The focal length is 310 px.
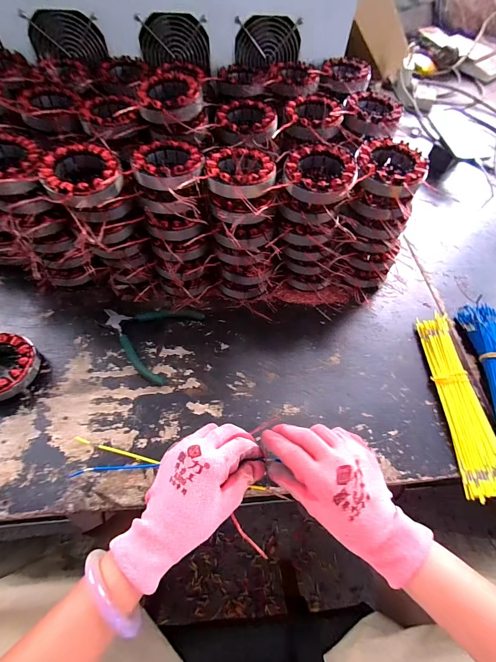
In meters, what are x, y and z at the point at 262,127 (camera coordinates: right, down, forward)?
(0.021, -0.278, 0.425)

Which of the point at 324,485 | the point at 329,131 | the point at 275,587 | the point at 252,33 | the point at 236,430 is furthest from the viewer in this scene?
the point at 275,587

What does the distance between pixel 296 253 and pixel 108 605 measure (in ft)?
1.373

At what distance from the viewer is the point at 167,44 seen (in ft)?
1.719

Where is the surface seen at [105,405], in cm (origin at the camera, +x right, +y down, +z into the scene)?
(-18.1, 9.5, 39.3)

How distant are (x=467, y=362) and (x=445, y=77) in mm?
1001

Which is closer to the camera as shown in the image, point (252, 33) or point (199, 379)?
point (199, 379)

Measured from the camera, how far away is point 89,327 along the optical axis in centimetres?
45.5

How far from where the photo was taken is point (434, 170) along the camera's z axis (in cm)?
71.6

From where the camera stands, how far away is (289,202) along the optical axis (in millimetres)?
395

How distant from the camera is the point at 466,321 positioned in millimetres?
471

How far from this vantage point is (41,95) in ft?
1.469

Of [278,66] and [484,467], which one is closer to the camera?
[484,467]

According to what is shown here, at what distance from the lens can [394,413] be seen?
0.408m

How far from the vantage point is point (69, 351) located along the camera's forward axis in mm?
436

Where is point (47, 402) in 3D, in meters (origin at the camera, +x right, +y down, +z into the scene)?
(-0.252, 0.090, 0.391)

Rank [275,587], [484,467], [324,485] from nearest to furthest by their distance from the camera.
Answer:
[324,485]
[484,467]
[275,587]

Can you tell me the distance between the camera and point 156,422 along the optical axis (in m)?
0.384

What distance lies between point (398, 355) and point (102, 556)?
42.4cm

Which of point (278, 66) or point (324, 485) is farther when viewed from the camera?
point (278, 66)

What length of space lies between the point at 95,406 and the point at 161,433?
9.4cm

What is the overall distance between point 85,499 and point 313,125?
548 millimetres

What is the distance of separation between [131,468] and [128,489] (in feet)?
0.071
